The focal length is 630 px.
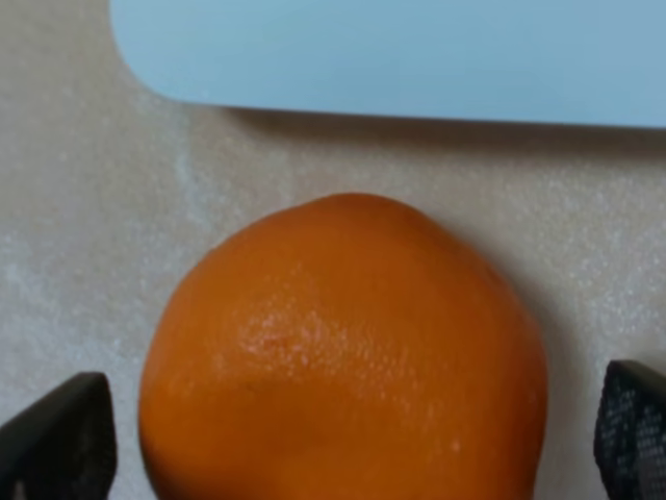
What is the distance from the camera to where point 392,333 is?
0.307 ft

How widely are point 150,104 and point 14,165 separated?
3.8cm

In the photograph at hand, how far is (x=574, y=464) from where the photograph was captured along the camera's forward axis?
0.519ft

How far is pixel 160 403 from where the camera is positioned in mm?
102

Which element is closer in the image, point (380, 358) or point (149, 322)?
point (380, 358)

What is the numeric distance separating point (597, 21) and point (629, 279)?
0.214 feet

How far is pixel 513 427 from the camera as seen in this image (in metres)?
0.097

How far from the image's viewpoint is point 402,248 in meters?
0.101

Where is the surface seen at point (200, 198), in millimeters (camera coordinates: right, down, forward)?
(-32, -12, 149)

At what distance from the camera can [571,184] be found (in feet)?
0.456

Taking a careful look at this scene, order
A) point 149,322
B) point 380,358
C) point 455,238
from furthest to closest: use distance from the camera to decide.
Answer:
point 149,322 → point 455,238 → point 380,358

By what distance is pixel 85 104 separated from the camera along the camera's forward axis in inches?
5.75

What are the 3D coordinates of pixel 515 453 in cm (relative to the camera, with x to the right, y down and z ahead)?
(2.7, 3.1, 9.7)

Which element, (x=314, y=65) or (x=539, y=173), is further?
(x=539, y=173)

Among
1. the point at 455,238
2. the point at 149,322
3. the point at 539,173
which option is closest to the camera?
the point at 455,238

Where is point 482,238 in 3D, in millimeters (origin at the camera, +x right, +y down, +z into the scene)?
(33, -3, 144)

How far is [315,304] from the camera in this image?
9.5 cm

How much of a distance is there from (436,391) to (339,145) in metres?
0.067

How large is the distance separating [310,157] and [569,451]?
9.6 centimetres

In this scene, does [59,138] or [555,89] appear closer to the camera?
[555,89]

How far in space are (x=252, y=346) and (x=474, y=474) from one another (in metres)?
0.038

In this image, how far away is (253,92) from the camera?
11.1 centimetres

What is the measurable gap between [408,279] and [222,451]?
0.130 ft
